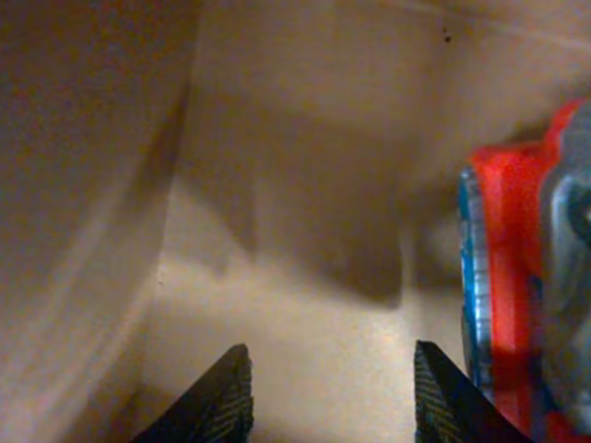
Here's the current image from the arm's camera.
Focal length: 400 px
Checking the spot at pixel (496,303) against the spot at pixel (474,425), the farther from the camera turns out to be the spot at pixel (496,303).
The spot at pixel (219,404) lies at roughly 2.9 inches from the camera.
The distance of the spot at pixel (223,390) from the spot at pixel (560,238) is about 2.8 inches.
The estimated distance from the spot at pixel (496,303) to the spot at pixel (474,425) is 1.4 inches.
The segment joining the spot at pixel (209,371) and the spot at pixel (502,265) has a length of 2.6 inches.
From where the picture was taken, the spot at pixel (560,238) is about 2.9 inches away.
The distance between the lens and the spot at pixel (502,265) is 3.4 inches.
